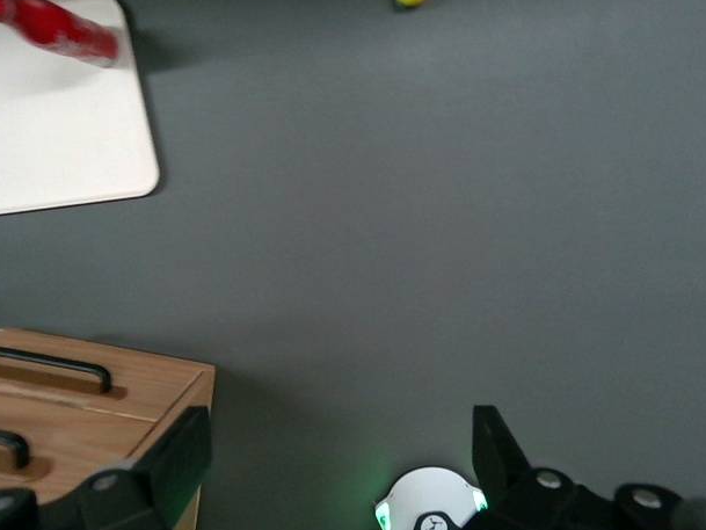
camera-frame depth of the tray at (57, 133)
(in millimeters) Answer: 623 mm.
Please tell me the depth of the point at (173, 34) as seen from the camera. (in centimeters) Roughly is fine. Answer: It's about 59 cm away.
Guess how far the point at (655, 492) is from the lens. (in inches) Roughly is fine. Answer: The point at (655, 492) sits about 3 in away.
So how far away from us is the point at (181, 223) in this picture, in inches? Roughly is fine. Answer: Around 26 in.
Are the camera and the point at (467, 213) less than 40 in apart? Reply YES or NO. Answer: YES
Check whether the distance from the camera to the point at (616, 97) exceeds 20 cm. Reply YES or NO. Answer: YES
